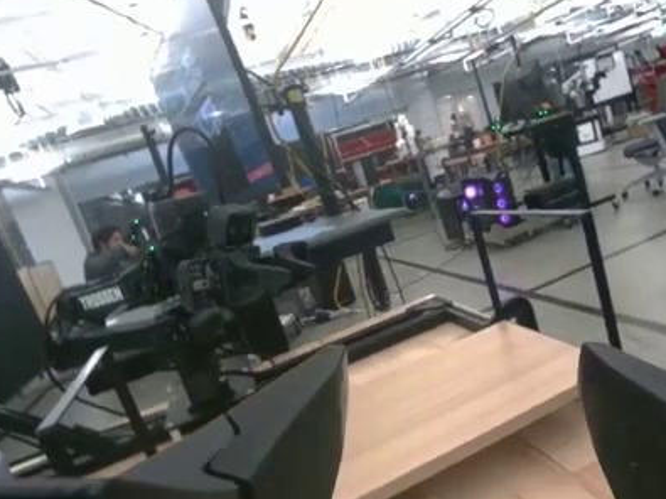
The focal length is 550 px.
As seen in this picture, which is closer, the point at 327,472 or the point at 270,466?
the point at 270,466

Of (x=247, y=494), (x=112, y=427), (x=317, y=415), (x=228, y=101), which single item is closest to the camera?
(x=247, y=494)

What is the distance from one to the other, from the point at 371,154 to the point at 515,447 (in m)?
4.57

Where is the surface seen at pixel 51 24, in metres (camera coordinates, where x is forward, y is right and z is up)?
(4.610, -2.143, 1.734)

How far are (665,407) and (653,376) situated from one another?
1.1 centimetres

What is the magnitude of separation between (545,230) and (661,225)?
1.07 m

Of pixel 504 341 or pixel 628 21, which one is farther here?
pixel 628 21

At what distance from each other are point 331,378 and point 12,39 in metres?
5.37

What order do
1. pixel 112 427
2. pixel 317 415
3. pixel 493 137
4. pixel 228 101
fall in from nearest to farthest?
pixel 317 415
pixel 112 427
pixel 228 101
pixel 493 137

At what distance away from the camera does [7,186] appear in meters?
4.70

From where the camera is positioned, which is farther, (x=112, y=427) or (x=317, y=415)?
(x=112, y=427)

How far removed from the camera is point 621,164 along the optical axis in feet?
16.08

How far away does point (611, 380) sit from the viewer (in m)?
0.09

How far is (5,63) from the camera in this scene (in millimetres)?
4608

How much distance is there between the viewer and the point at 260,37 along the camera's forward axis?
4.71 meters

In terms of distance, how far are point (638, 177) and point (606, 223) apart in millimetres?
863

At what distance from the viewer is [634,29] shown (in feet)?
15.90

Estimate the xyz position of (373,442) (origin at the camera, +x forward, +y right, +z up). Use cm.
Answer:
(45.6, 3.5, -16.3)

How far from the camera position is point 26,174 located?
472.9 cm

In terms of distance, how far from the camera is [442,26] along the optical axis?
481.0 cm

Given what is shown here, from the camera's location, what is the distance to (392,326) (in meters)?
0.85

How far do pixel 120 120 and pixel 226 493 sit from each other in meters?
5.11

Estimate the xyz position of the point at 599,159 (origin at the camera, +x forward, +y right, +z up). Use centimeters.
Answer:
(505.5, 260.1, 88.7)
